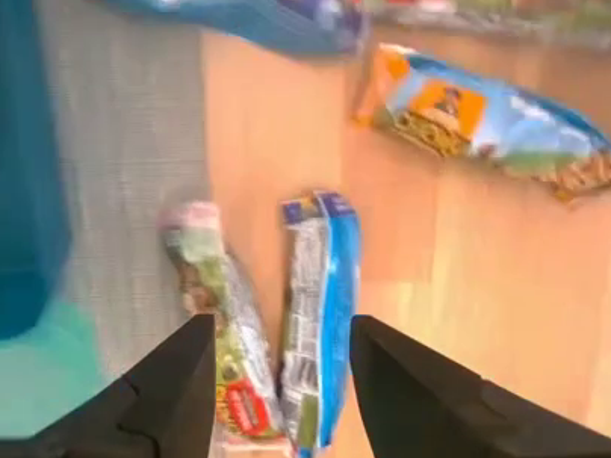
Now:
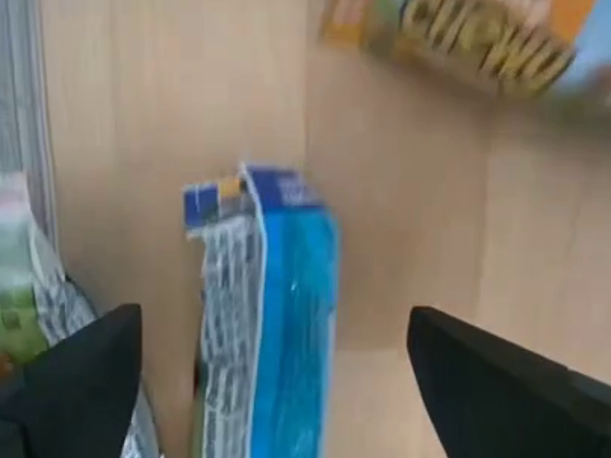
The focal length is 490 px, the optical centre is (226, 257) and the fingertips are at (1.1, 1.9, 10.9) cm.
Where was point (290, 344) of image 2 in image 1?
[339, 281]
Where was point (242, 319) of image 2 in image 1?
[316, 268]
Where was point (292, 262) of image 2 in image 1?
[341, 240]
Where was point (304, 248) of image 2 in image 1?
[346, 233]
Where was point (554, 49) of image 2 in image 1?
[461, 139]
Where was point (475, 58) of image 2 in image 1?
[427, 141]
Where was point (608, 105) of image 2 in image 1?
[488, 162]
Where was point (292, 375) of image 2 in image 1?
[339, 296]
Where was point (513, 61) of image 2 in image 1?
[444, 143]
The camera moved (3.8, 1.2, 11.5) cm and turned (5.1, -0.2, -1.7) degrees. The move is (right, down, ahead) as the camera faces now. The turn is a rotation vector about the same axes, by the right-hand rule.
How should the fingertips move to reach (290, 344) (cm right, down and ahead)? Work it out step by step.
Same point in image 1: (339, 281)
Lens distortion: small
Without the rotation = (339, 281) rotated by (-5.1, 0.2, 1.7) degrees = (340, 328)
Parallax in x = 340 - 290 = 50 px
Pixels from centre = 340 - 226 = 114 px
Depth = (focal length × move right - pixels from centre × move ahead) / parallax = (490 × 3.8 - 114 × 11.5) / 50 = (1862 - 1311) / 50 = 551 / 50 = 11.0 cm
Right of the camera = (x - centre x) × depth / focal length = (290 - 226) × 11.0 / 490 = 1.4 cm
Down from the camera = (y - centre y) × depth / focal length = (344 - 257) × 11.0 / 490 = 2.0 cm
Offset = (right, down, depth) - fingertips = (1.4, 2.0, 11.0) - (1.1, 1.9, 10.9) = (0.3, 0.1, 0.1) cm
Would the fingertips close on that exact spot? yes
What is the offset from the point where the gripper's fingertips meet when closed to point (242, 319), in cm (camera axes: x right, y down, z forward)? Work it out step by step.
Same point in image 1: (316, 268)
Lens distortion: small
Without the rotation = (316, 268) rotated by (-5.1, 0.2, 1.7) degrees = (317, 315)
Parallax in x = 317 - 242 = 75 px
Pixels from centre = 317 - 226 = 91 px
Depth = (focal length × move right - pixels from centre × move ahead) / parallax = (490 × 3.8 - 91 × 11.5) / 75 = (1862 - 1046.5) / 75 = 815.5 / 75 = 10.9 cm
Right of the camera = (x - centre x) × depth / focal length = (242 - 226) × 10.9 / 490 = 0.4 cm
Down from the camera = (y - centre y) × depth / focal length = (319 - 257) × 10.9 / 490 = 1.4 cm
Offset = (right, down, depth) - fingertips = (0.4, 1.4, 10.9) - (1.1, 1.9, 10.9) = (-0.7, -0.5, 0.0) cm
Would the fingertips close on that exact spot? yes
